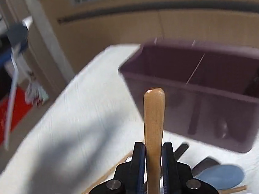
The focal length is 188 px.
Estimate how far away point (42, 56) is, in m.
0.66
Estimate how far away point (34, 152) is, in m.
0.31
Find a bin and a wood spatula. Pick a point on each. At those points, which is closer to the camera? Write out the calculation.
Bin: at (202, 99), depth ≈ 19.0 cm
Wood spatula: at (153, 132), depth ≈ 9.6 cm
Compare the depths: 9.6 < 19.0
Closer to the camera: wood spatula
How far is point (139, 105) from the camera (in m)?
0.27
